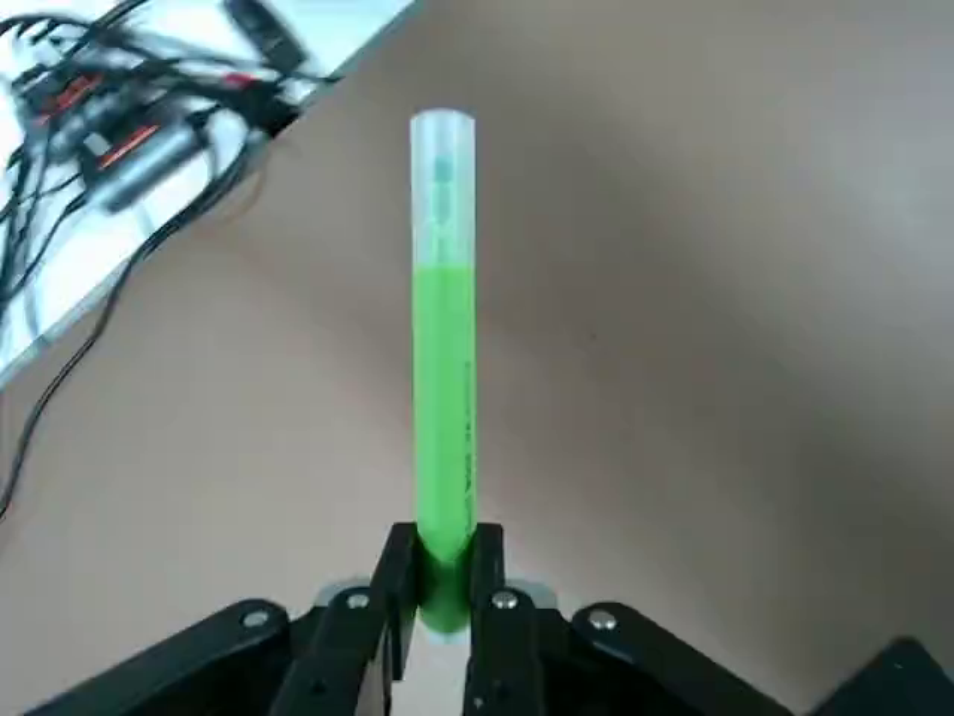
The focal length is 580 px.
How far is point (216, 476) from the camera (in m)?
0.45
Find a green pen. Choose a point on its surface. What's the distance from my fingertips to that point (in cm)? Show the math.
Where the fingertips would meet: pixel (449, 554), depth: about 15.6 cm
Green pen: pixel (441, 133), depth: about 13.8 cm
Ahead = object depth - fingertip depth = 13.8 - 15.6 = -1.8 cm
Right of the fingertips: about -0.1 cm
Down from the fingertips: about -10.6 cm
Total distance = sqrt(ahead^2 + right^2 + down^2) = sqrt((-1.8)^2 + (-0.1)^2 + (-10.6)^2) = 10.8 cm
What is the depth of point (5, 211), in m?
0.47
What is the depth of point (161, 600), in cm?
43.9
